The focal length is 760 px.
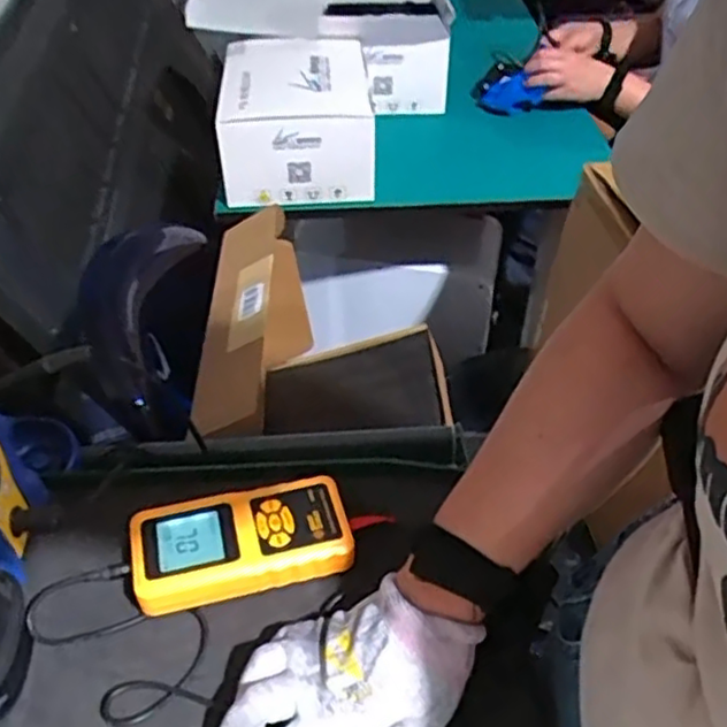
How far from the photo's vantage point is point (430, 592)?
0.41 metres

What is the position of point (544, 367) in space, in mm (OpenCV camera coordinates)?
(111, 2, 461)

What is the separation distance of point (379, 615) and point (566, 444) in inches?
5.63

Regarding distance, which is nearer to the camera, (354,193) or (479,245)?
(354,193)

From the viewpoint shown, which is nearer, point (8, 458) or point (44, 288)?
point (8, 458)

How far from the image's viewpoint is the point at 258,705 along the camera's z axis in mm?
408

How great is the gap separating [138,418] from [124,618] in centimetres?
34.4

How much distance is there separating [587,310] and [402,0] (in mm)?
973

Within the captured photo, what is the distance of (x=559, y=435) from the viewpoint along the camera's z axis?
1.397ft

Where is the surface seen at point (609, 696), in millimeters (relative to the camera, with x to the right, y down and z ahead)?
(115, 156, 355)

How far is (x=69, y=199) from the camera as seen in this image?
1.07 m

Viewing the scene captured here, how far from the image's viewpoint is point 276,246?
92.0cm

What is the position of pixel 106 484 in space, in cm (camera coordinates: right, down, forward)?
(-18.5, 8.7, 54.2)

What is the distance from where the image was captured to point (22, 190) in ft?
3.18

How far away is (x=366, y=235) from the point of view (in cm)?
128.5

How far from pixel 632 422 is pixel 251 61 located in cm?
79.2

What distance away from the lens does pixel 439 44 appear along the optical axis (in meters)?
1.10

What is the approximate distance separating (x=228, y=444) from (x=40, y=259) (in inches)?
20.92

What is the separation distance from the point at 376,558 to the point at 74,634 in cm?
20.0

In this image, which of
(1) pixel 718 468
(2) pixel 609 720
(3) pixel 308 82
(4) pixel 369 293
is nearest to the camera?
(1) pixel 718 468

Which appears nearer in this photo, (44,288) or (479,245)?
(44,288)

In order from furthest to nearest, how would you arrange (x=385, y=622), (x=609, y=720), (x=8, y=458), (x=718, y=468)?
(x=8, y=458) > (x=385, y=622) > (x=609, y=720) > (x=718, y=468)

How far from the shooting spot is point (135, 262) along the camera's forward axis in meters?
0.84
